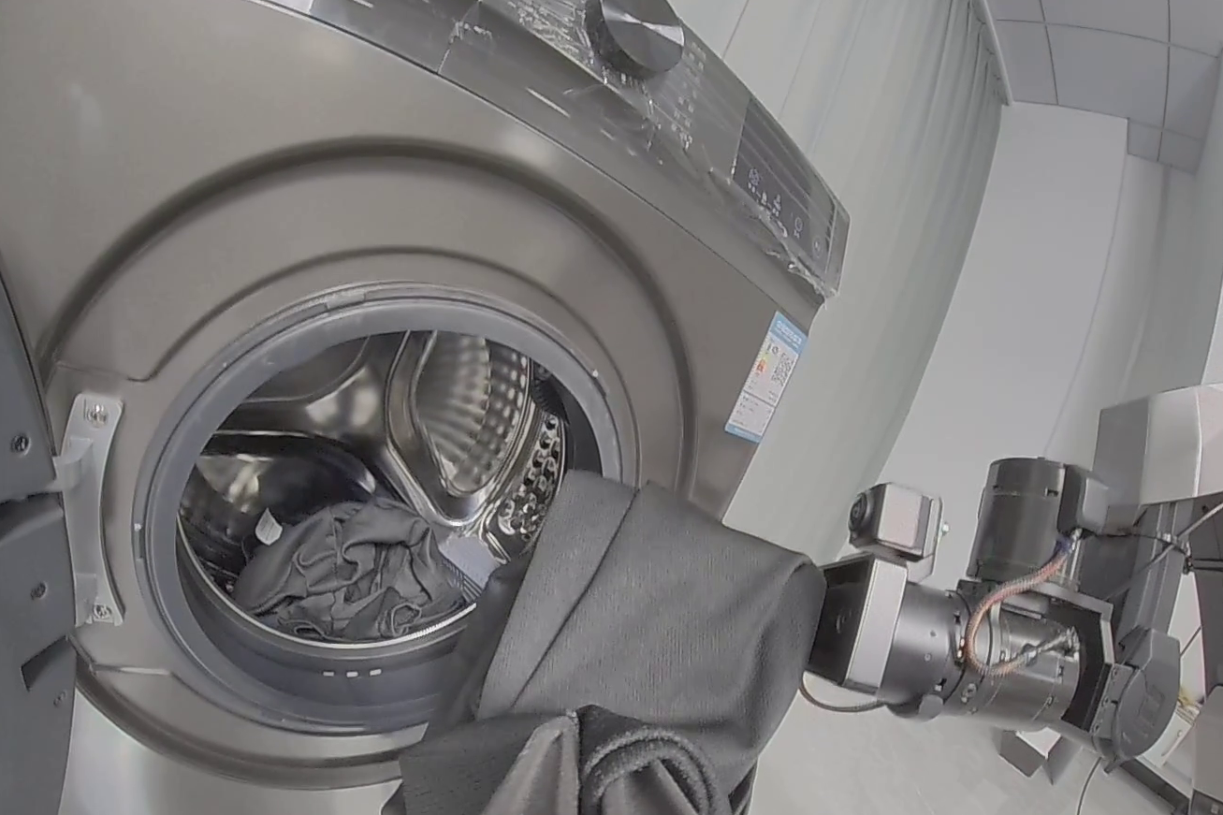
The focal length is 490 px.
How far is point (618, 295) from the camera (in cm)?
29.3
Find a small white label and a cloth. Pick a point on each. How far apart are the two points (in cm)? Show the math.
Small white label: pixel (780, 351), depth ≈ 40.4 cm
Cloth: pixel (356, 571), depth ≈ 41.2 cm
Offset in the image plane ≈ 42.6 cm
Depth offset = 41.2 - 40.4 = 0.8 cm
Total distance = √(offset in the image plane² + depth offset²) = √(42.6² + 0.8²) = 42.6 cm
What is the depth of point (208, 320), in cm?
18.1
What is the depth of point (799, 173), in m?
0.325
